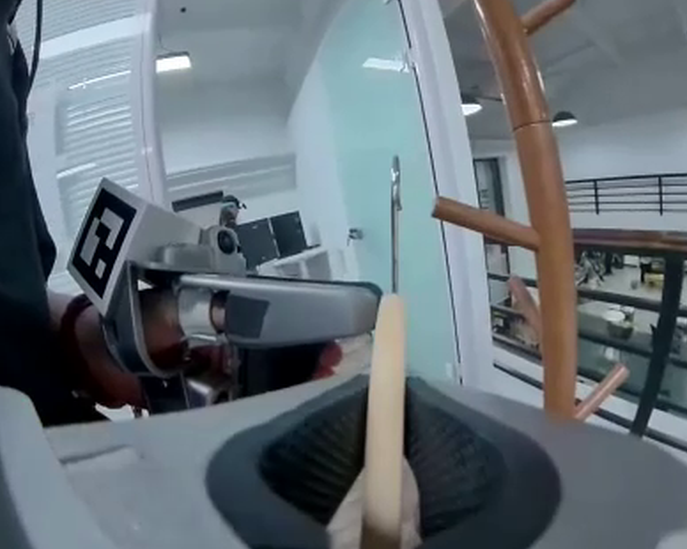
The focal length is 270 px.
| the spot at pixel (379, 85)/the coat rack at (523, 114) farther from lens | spot at pixel (379, 85) |
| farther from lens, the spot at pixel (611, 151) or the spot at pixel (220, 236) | spot at pixel (611, 151) |
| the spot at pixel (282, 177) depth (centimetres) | 366 |
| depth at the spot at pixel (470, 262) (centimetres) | 103 |
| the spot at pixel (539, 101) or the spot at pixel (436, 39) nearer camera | spot at pixel (539, 101) |
